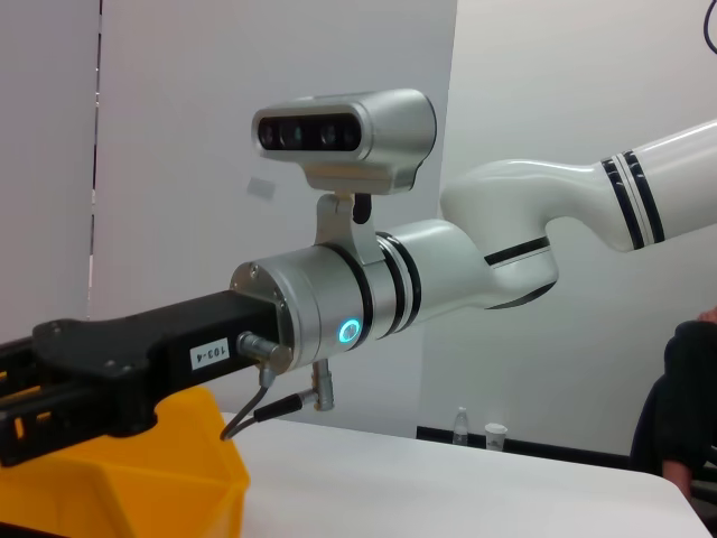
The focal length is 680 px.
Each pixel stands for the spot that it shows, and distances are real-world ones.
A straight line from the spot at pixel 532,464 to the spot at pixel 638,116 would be 2074 millimetres long.
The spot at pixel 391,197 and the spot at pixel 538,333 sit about 2132 millimetres from each other.
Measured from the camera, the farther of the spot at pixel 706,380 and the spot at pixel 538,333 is the spot at pixel 538,333.
